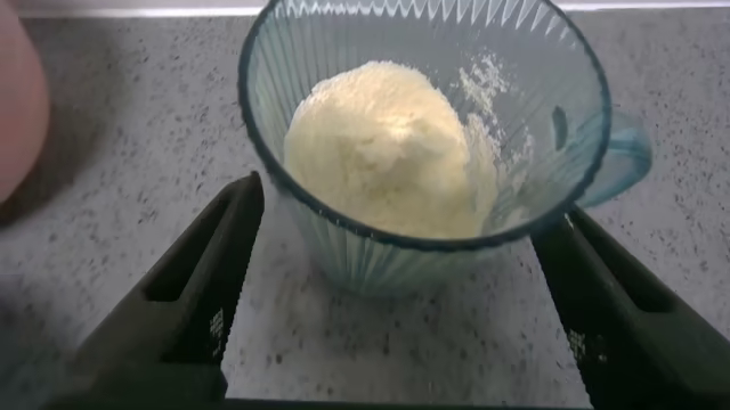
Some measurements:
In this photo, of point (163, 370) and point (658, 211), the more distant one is point (658, 211).
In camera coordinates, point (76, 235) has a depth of 17 cm.
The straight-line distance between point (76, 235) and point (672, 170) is 31 cm.
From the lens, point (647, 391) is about 7 cm away.
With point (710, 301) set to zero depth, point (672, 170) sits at 3 cm.
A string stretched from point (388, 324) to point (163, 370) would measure 11 cm.
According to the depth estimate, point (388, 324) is 16 cm from the camera.
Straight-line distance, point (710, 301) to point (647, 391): 16 cm.
